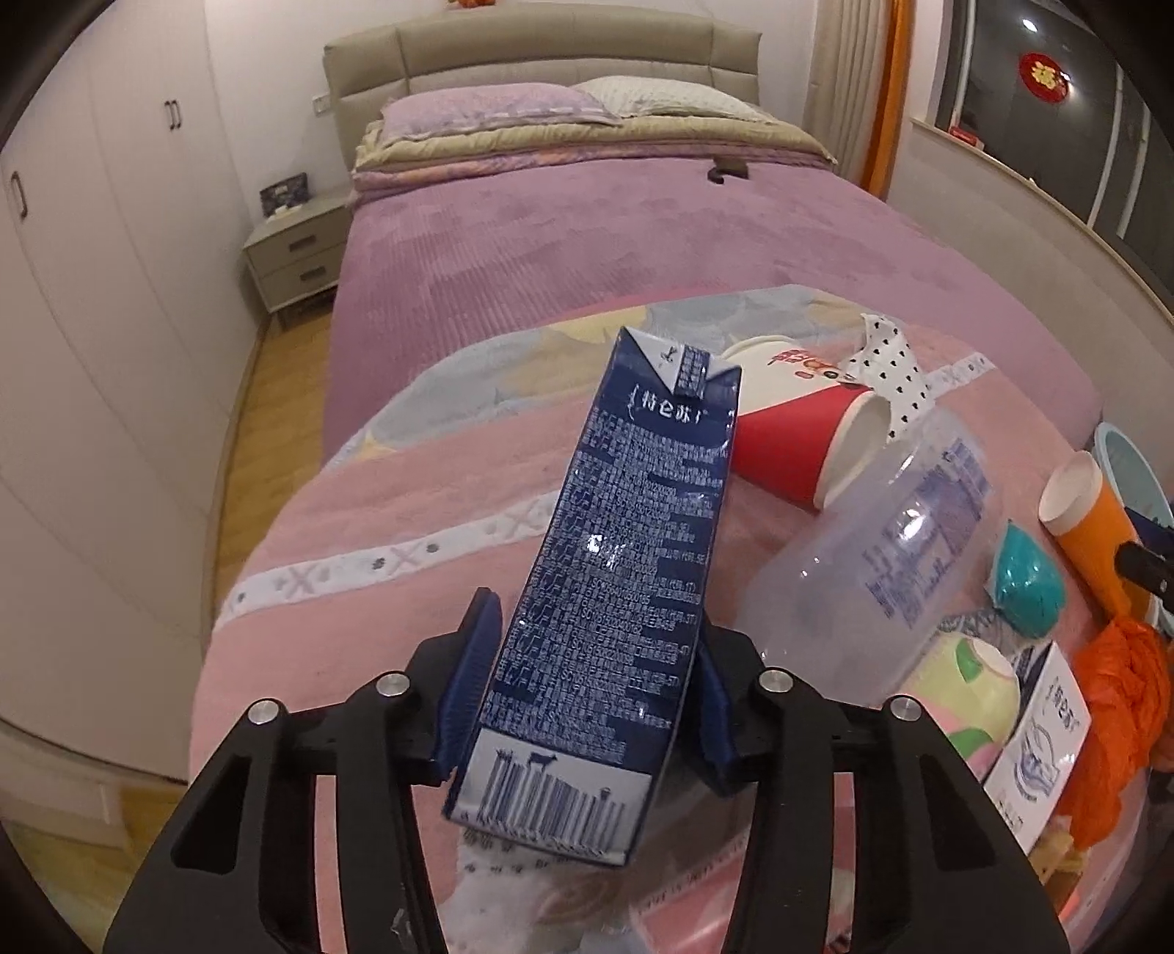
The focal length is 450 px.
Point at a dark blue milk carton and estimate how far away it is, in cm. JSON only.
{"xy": [580, 710], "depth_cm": 8.0}
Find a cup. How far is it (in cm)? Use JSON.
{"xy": [808, 428], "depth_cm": 14.2}
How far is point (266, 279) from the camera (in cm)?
130.0
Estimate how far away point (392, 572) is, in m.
0.15
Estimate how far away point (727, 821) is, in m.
0.10
